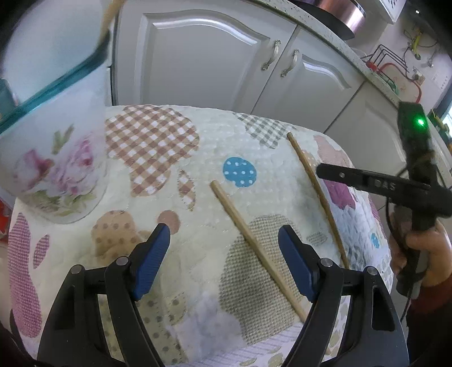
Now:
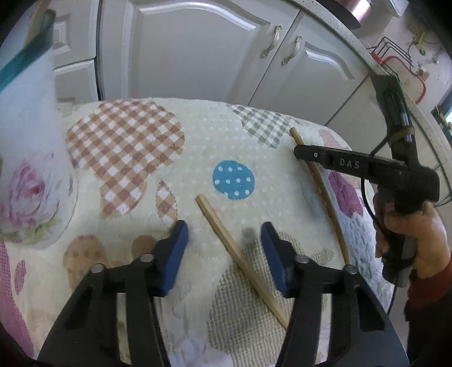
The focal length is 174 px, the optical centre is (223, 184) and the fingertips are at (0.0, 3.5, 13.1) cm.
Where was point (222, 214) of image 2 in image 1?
[231, 197]
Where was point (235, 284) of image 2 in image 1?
[242, 253]
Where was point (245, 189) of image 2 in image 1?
[249, 179]
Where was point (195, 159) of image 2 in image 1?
[208, 155]
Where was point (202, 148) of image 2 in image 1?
[214, 147]
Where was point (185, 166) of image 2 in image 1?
[200, 160]
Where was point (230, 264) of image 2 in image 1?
[238, 236]
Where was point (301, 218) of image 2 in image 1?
[297, 205]
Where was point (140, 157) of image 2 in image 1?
[163, 151]
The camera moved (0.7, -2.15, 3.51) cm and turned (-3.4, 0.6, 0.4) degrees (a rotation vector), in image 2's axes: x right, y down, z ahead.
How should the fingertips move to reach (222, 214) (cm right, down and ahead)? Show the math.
Same point in image 1: (231, 197)
Lens distortion: small
Corrected for the turn = (231, 197) rotated by (3.4, -0.6, -0.4) degrees = (229, 187)
Parallax in y = 187 - 214 = -27 px
Pixels from centre = 187 - 184 = 3 px
Depth = (focal length · move down - pixels from centre · move ahead) / parallax = (174 · (-2.15) - 3 · 3.51) / (-27) = (-374.1 - 10.53) / (-27) = -384.63 / (-27) = 14.2 cm
Right of the camera = (x - centre x) · depth / focal length = (222 - 223) · 14.2 / 174 = -0.1 cm
Down from the camera = (y - centre y) · depth / focal length = (214 - 184) · 14.2 / 174 = 2.4 cm
Offset = (right, down, depth) - fingertips = (-0.1, 2.4, 14.2) - (0.0, 3.5, 13.1) = (-0.1, -1.1, 1.1) cm
Between the fingers? maybe
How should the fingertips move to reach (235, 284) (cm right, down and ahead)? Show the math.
Same point in image 1: (242, 253)
Lens distortion: too large to triangulate
Depth by eye ≈ 11.2 cm
Right of the camera ≈ 0.8 cm
Down from the camera ≈ 7.3 cm
Offset = (right, down, depth) - fingertips = (0.8, 7.3, 11.2) - (0.0, 3.5, 13.1) = (0.8, 3.8, -1.9) cm
Between the fingers? no
